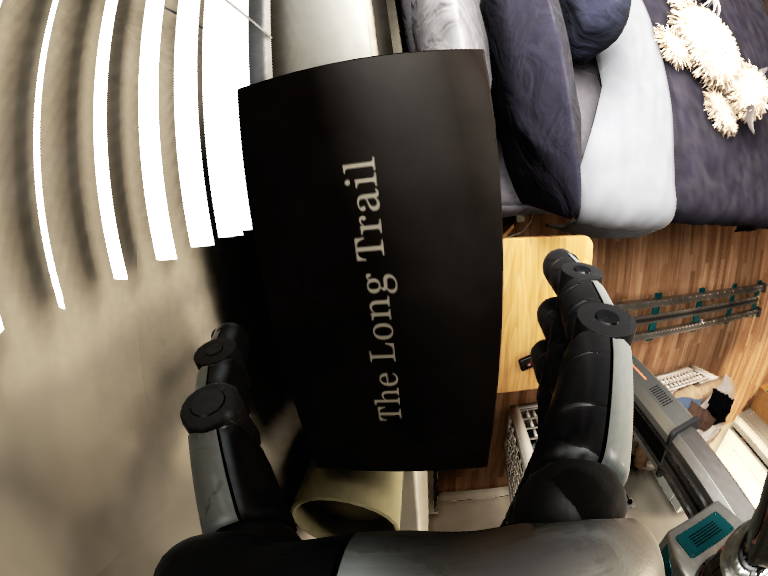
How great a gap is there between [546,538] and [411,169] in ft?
0.435

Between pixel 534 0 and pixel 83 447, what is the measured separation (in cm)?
65.8

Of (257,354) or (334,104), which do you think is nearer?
(334,104)

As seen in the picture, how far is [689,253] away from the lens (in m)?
1.208

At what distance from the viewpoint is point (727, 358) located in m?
1.355

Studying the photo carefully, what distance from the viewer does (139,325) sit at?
0.371ft

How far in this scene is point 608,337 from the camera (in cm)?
6.1

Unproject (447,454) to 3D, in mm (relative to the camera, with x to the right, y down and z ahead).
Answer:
(41, 107, 180)

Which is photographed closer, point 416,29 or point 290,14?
point 290,14

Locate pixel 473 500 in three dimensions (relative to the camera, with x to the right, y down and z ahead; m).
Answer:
(0.631, 1.497, 1.810)

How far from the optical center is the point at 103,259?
9.4cm

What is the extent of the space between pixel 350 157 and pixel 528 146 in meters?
0.475

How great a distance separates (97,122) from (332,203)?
10.4 cm

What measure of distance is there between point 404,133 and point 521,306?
727 mm

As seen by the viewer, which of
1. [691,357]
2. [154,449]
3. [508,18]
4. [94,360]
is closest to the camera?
[94,360]

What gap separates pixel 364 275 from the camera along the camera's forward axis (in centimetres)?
14.8

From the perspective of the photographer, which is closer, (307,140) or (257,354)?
(307,140)

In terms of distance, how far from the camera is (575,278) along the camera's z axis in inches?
3.59

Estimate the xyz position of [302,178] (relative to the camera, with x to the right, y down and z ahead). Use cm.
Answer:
(-3.8, -5.0, 13.6)

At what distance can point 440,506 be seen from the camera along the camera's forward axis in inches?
71.20

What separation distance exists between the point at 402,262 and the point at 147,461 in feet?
0.509

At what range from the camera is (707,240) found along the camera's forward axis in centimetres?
116.0

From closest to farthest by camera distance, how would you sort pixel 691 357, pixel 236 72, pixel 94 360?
pixel 94 360, pixel 236 72, pixel 691 357
